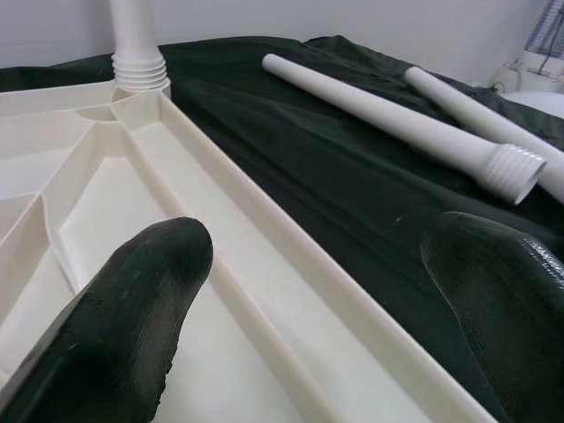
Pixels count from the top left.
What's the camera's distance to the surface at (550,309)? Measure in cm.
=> 6.1 cm or so.
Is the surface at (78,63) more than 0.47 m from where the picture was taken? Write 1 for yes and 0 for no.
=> 0
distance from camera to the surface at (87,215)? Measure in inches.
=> I'd estimate 8.8 in.
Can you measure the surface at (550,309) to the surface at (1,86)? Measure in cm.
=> Just about 41.1 cm.
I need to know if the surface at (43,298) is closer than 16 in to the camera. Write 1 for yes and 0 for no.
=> 1
